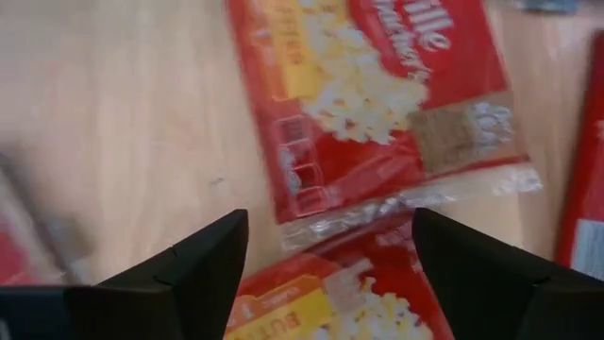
offset to the red popcorn bag located at <581, 234>, gripper frame: 10.3 cm to the right, 1.0 cm down and 1.1 cm forward.
